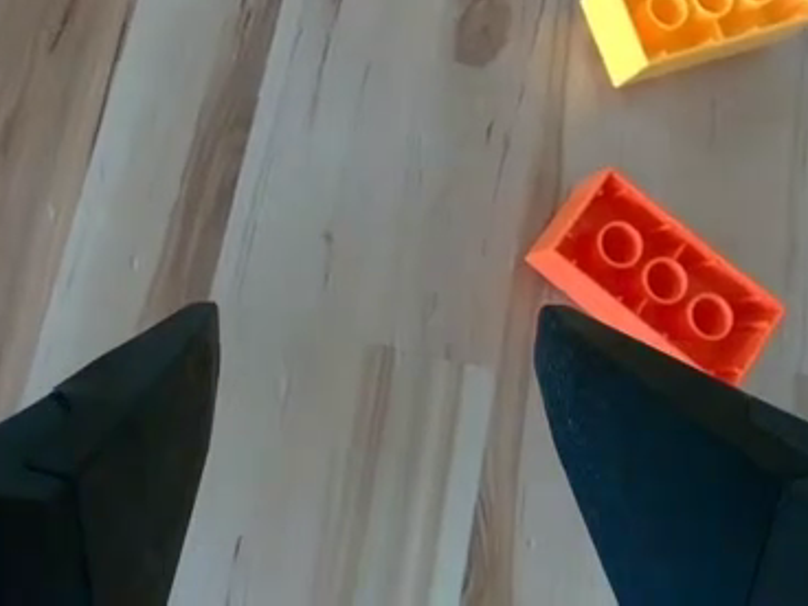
the red-orange block near column 620, row 255 left or right of hand = Right
the red-orange block near column 620, row 255 approach depth from the jaw tips = 9cm
